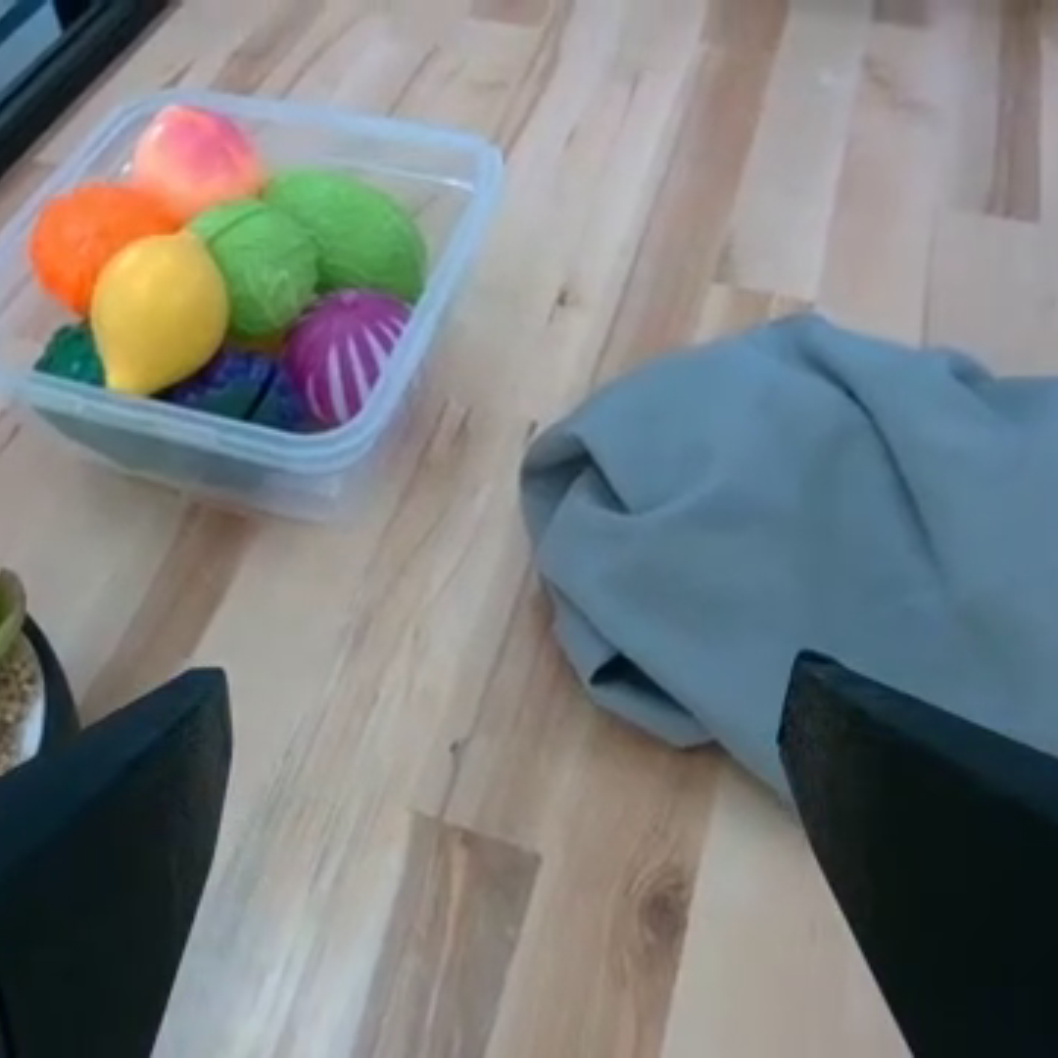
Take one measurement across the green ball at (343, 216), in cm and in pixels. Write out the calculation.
Physical size: about 5.8 cm
Opposite edges: (312, 167), (391, 291)
Size in the image = sqrt((391 - 312)^2 + (291 - 167)^2) = 147 px
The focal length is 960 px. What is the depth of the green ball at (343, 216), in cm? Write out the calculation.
Depth = focal length * physical size / size in the image = 960 * 5.8 / 147 = 37.9 cm
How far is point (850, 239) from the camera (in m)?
0.42
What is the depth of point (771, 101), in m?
0.48
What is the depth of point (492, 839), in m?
0.28
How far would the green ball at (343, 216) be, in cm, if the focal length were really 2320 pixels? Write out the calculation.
Depth = focal length * physical size / size in the image = 2320 * 5.8 / 147 = 91.5 cm
